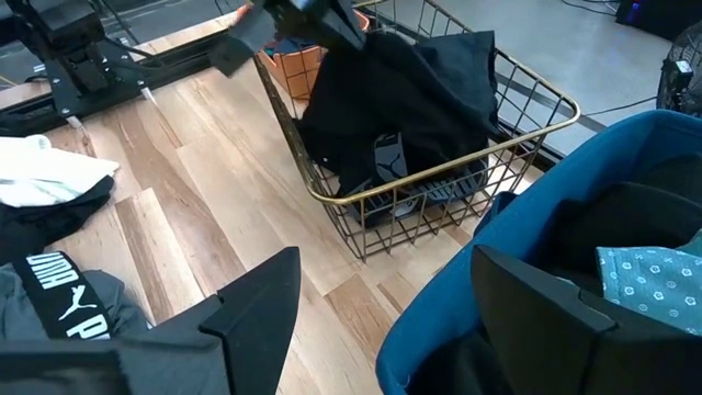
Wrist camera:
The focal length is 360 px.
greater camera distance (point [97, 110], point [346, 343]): point [97, 110]
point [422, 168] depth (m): 0.318
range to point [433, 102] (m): 0.299
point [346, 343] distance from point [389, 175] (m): 0.154
